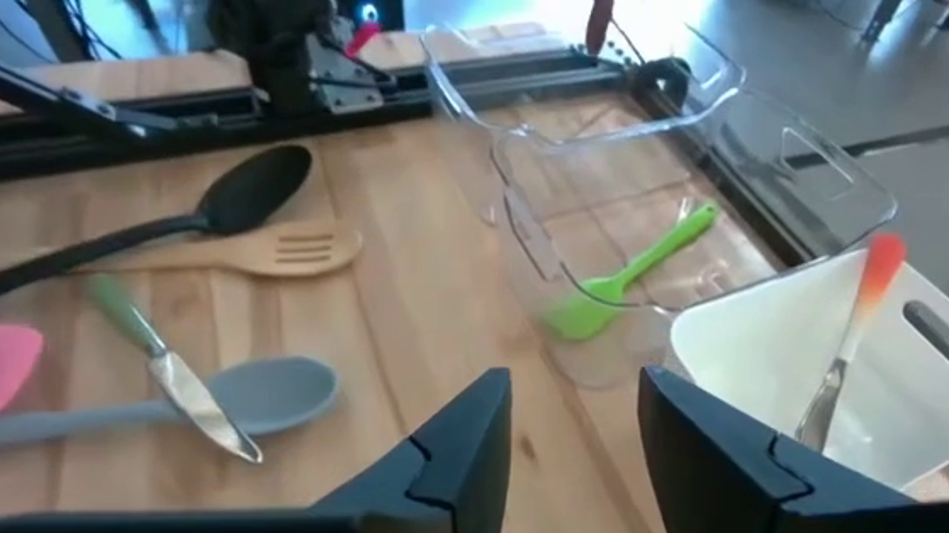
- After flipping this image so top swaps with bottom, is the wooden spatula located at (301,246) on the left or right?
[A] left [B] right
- [A]
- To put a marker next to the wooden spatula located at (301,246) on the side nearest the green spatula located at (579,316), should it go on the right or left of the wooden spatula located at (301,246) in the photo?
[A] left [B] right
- [B]
